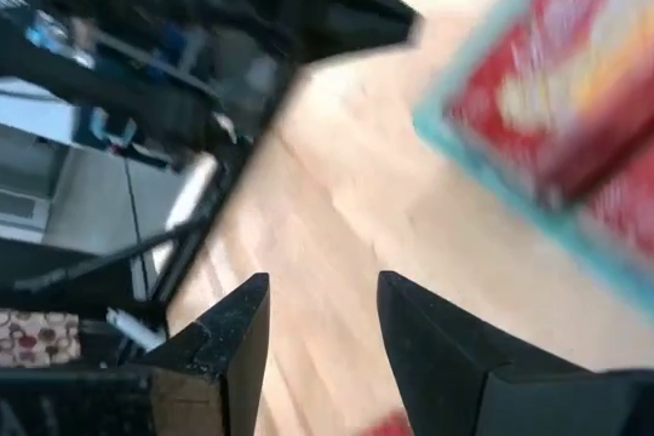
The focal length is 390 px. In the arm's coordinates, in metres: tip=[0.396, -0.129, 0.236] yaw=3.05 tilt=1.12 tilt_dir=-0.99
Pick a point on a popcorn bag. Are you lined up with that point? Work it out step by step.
Popcorn bag: pixel (555, 103)
Where the gripper would land if lowered straight down: (603, 345)
Error right in the picture ≈ 0.029 m, ignoring height (the point only appears left of the landing spot because of the viewpoint)
Error up in the picture ≈ 0.143 m
Picture right, in the arm's axes = (cos(yaw), sin(yaw)) = (cos(3.05), sin(3.05)) = (-0.996, 0.091)
Picture up, in the arm's axes = (-sin(yaw), cos(yaw)) = (-0.091, -0.996)
Move = error right × picture right + error up × picture up = 0.029 × (-0.996, 0.091) + 0.143 × (-0.091, -0.996) = (-0.042, -0.140) m
Target = tip + move = (0.396, -0.129) + (-0.042, -0.140) = (0.354, -0.269) m
Length of the move = √((-0.042)² + (-0.140)²) = 0.146 m
Lined up (within 0.02 m)? 0.146 ≥ 0.02, so no
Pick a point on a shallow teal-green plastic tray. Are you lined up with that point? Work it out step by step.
Shallow teal-green plastic tray: pixel (641, 290)
Where the gripper would land if lowered straight down: (603, 345)
Error right in the picture ≈ 0.034 m
Error up in the picture ≈ 0.022 m
Picture right, in the arm's axes = (cos(yaw), sin(yaw)) = (cos(3.05), sin(3.05)) = (-0.996, 0.091)
Picture up, in the arm's axes = (-sin(yaw), cos(yaw)) = (-0.091, -0.996)
Move = error right × picture right + error up × picture up = 0.034 × (-0.996, 0.091) + 0.022 × (-0.091, -0.996) = (-0.036, -0.019) m
Target = tip + move = (0.396, -0.129) + (-0.036, -0.019) = (0.360, -0.148) m
Length of the move = √((-0.036)² + (-0.019)²) = 0.041 m
Lined up (within 0.02 m)? 0.041 ≥ 0.02, so no
